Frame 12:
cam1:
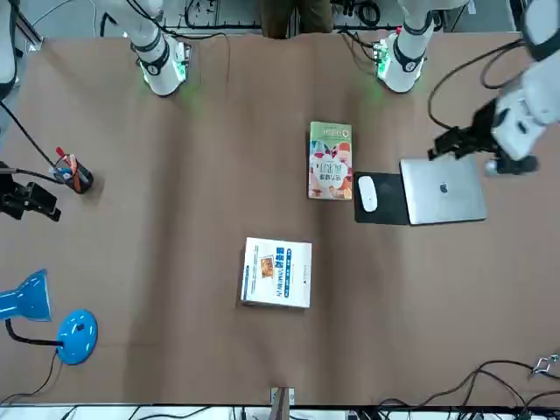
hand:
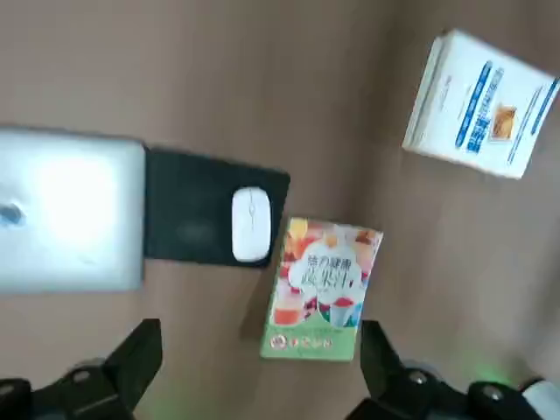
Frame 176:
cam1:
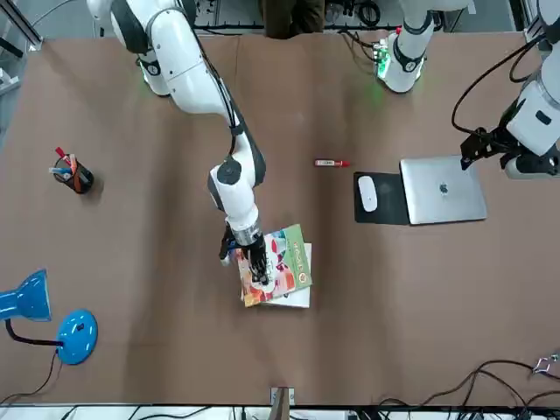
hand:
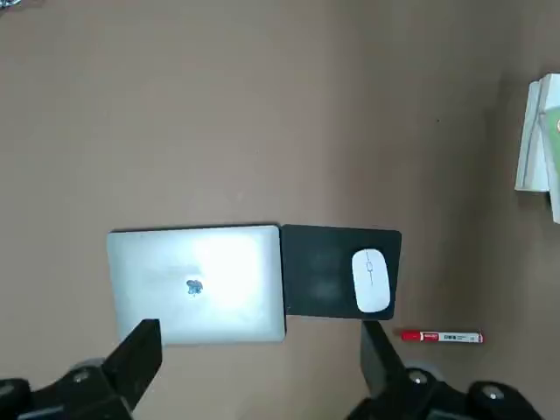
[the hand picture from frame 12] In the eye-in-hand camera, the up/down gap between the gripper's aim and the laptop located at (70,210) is 0.022 metres up.
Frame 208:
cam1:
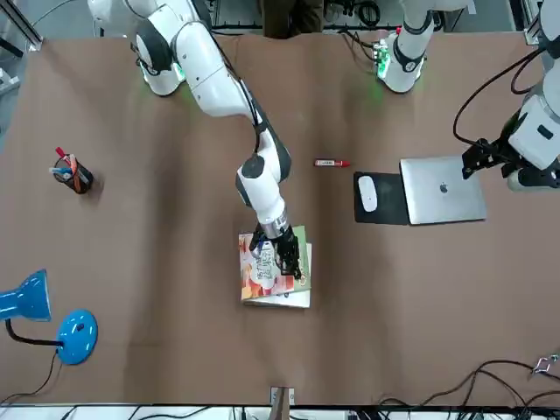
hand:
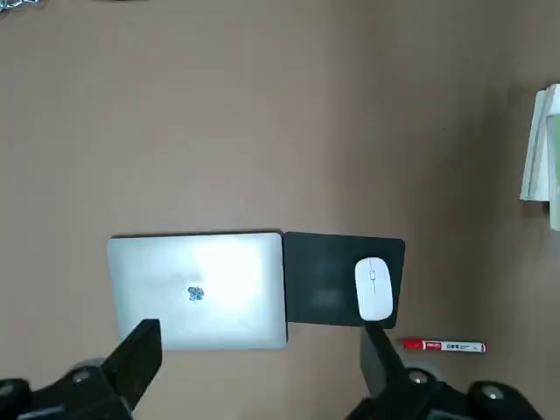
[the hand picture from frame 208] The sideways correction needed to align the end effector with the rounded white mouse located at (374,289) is 0.155 metres to the right.
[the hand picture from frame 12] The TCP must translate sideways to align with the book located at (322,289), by 0.070 metres to the right.
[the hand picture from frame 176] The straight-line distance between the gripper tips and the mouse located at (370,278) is 0.446 metres.
